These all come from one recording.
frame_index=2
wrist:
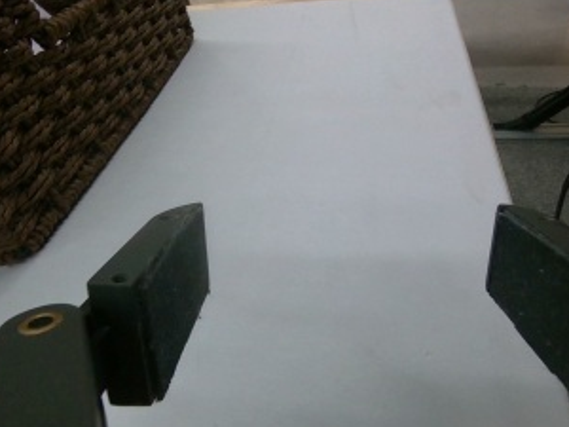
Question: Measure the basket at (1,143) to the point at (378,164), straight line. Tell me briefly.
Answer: About 6.5 in, straight-line.

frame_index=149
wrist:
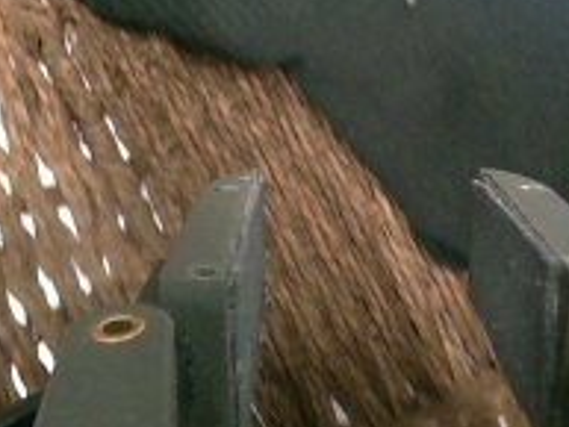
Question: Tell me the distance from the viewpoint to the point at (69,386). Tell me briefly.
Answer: Approximately 2.5 in.

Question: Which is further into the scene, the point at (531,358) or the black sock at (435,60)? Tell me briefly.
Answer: the black sock at (435,60)

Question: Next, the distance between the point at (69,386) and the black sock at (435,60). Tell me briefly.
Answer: Somewhere around 6.1 in.

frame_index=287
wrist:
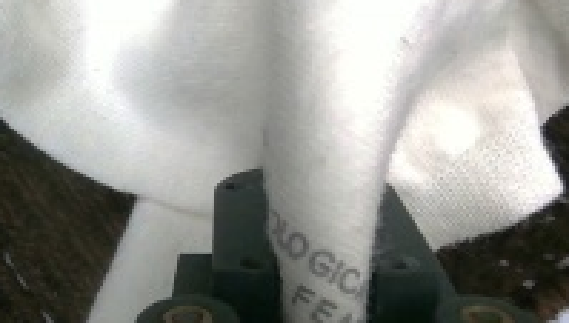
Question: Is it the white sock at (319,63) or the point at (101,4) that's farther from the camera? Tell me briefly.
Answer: The point at (101,4).

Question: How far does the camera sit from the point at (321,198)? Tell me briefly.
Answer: About 3.0 in from the camera.

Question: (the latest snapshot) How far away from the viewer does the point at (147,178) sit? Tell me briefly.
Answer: 4.8 in or so.

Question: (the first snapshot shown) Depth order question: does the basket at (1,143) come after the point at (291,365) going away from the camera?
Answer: Yes

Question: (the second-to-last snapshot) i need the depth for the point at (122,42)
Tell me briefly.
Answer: The depth is 7.9 in.

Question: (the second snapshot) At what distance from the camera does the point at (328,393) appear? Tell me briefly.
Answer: About 7.9 in.

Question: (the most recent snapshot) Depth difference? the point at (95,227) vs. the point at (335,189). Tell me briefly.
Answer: The point at (95,227) sits 5.9 in further back.

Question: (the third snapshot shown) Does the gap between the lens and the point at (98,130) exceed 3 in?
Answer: Yes

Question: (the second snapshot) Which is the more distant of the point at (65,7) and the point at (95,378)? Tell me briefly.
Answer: The point at (65,7) sits farther back.

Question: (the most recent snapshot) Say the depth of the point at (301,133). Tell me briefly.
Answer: The point at (301,133) sits about 3.0 in away.

